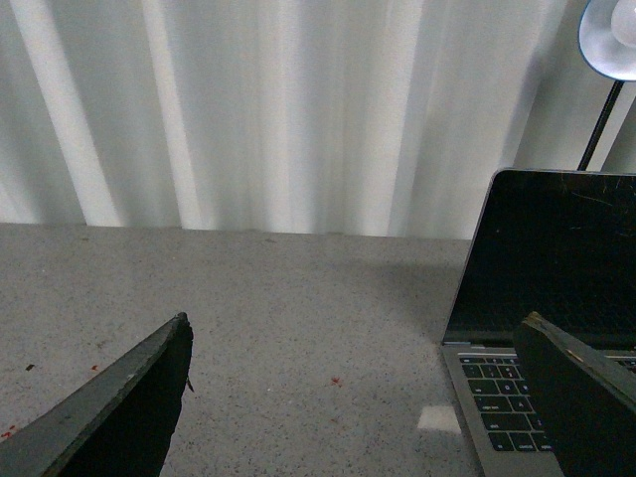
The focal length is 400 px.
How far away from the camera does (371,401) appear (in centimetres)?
37.7

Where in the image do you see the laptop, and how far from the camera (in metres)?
[542, 288], 0.388 metres

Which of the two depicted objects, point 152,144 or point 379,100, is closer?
point 379,100

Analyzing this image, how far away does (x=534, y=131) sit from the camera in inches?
22.54

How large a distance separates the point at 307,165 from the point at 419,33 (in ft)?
0.733

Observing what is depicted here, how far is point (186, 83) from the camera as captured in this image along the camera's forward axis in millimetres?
517

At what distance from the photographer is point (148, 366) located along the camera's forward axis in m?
0.077

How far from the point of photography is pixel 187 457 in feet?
1.054

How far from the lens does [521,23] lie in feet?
1.586

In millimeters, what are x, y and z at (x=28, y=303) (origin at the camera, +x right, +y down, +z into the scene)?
(-348, 71, 472)

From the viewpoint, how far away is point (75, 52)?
0.505 metres

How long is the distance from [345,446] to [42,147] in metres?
0.609

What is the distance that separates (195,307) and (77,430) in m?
0.434

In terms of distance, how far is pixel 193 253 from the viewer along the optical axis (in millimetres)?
580

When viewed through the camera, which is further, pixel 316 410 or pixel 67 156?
pixel 67 156

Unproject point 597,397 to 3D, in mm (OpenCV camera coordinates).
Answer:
(53, 29, 74)

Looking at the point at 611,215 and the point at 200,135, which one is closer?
the point at 611,215

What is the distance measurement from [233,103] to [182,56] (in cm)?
8.7
